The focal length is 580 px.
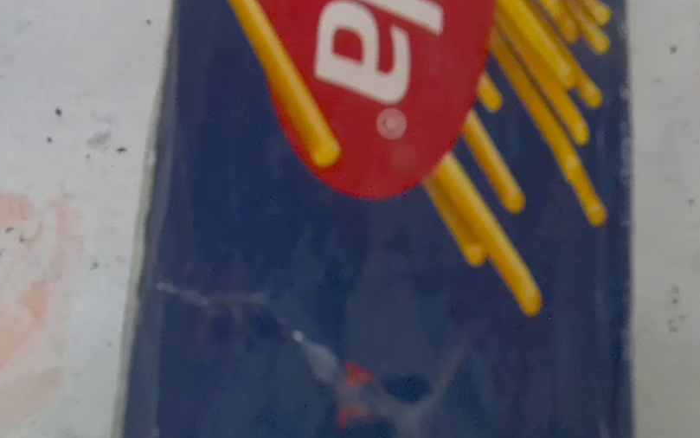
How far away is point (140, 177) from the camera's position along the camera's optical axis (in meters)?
0.12

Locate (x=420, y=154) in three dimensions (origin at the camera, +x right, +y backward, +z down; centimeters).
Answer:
(0.9, -7.5, -0.7)

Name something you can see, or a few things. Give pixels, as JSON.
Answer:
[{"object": "dark blue Barilla pack", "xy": [384, 311]}]

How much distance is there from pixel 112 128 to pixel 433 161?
0.07 m

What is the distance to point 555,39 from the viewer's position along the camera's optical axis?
82 mm

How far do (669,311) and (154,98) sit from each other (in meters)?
0.11

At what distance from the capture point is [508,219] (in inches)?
2.87

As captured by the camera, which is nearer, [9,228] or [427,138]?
[427,138]

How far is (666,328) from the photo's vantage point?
0.11 metres

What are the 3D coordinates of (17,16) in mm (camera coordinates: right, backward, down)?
(-71, -124, -40)

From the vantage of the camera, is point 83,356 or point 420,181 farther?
point 83,356

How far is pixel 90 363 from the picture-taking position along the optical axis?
0.352ft

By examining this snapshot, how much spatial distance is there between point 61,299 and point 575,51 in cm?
9.8

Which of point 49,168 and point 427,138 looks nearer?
point 427,138

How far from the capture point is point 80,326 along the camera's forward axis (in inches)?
4.28

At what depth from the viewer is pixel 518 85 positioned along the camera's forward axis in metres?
0.08

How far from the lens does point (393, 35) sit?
7.9 centimetres
